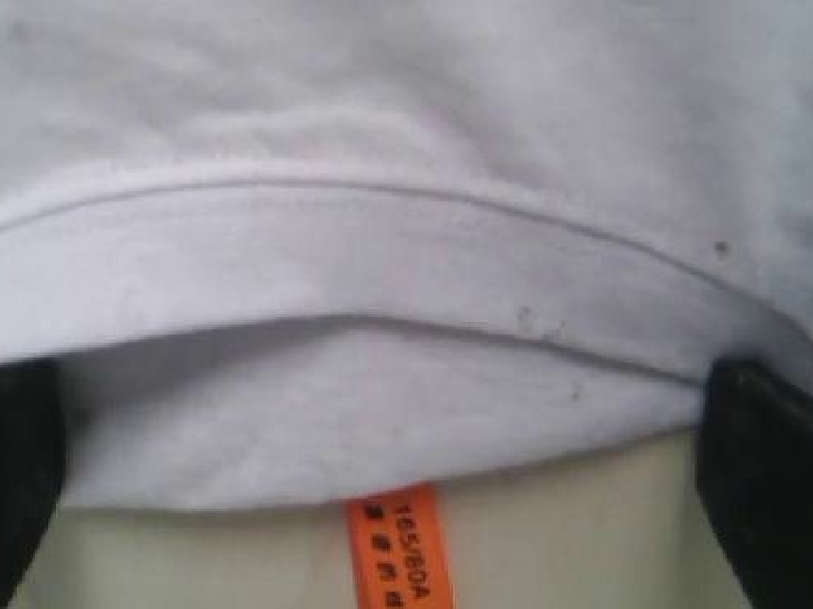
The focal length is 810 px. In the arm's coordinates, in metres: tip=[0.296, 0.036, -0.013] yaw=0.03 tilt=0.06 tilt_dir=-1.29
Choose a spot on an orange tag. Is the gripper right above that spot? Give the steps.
Orange tag: at (402, 571)
Spot straight below the gripper: (389, 420)
Gap right in the image: about 0.001 m
Gap up in the image: about -0.020 m
Image right, in the arm's axes = (cos(yaw), sin(yaw)) = (cos(0.03), sin(0.03)) = (1.000, 0.030)
Image up, in the arm's axes = (-sin(yaw), cos(yaw)) = (-0.030, 1.000)
Move = gap right * image right + gap up * image up = 0.001 * (1.000, 0.030) + (-0.020) * (-0.030, 1.000) = (0.002, -0.020) m
Goal = tip + move = (0.296, 0.036) + (0.002, -0.020) = (0.298, 0.016) m
Distance to move = sqrt(0.002^2 + (-0.020)^2) = 0.02010 m
Lined up (within 0.02 m)? 0.02010 >= 0.02, so no
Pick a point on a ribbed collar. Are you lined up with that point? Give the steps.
Ribbed collar: at (350, 258)
Spot straight below the gripper: (389, 420)
Gap right in the image: about -0.006 m
Gap up in the image: about 0.031 m
Image right, in the arm's axes = (cos(yaw), sin(yaw)) = (cos(0.03), sin(0.03)) = (1.000, 0.030)
Image up, in the arm's axes = (-sin(yaw), cos(yaw)) = (-0.030, 1.000)
Move = gap right * image right + gap up * image up = -0.006 * (1.000, 0.030) + 0.031 * (-0.030, 1.000) = (-0.007, 0.031) m
Goal = tip + move = (0.296, 0.036) + (-0.007, 0.031) = (0.289, 0.067) m
Distance to move = sqrt((-0.007)^2 + 0.031^2) = 0.032 m
Lined up (within 0.02 m)? 0.032 >= 0.02, so no
